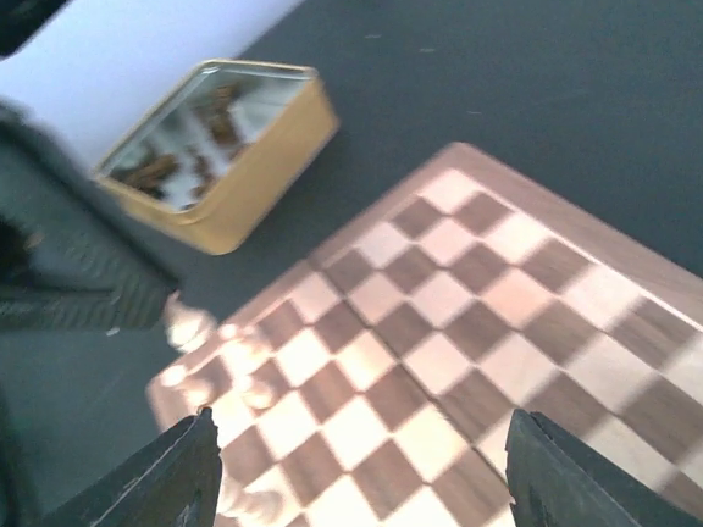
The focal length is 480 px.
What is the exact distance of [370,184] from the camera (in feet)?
1.318

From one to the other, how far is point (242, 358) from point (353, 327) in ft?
0.255

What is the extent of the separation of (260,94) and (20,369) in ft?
1.182

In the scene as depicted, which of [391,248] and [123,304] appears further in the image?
[391,248]

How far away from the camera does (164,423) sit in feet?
1.001

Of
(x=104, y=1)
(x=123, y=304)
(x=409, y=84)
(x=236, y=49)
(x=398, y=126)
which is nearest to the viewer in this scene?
(x=123, y=304)

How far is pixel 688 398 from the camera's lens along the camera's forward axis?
0.691ft

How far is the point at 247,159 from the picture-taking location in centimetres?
39.2

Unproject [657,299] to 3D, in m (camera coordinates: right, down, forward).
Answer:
(0.155, 0.018, 0.241)

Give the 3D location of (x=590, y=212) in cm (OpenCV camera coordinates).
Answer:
(15.6, -3.3, 31.2)

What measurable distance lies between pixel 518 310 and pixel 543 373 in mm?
39

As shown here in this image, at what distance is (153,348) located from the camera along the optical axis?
1.245ft

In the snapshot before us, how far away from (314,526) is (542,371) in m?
0.139

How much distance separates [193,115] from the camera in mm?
539

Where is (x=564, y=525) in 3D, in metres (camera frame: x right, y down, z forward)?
(0.032, 0.039, 0.070)

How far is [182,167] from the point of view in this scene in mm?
512

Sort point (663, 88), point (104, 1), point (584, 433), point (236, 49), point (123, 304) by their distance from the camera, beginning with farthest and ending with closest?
point (236, 49) → point (104, 1) → point (663, 88) → point (584, 433) → point (123, 304)

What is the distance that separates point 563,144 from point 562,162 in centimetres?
1.8

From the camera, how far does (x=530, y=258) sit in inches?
11.03

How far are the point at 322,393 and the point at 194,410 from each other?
8.9 cm

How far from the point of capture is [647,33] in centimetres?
39.3

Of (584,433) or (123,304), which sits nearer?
(123,304)
